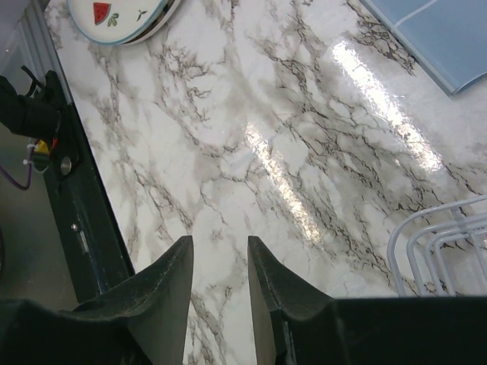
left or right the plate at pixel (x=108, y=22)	left
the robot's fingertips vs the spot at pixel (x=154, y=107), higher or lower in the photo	lower
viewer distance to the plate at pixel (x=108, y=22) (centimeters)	45.6
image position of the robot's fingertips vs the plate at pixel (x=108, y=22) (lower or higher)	lower
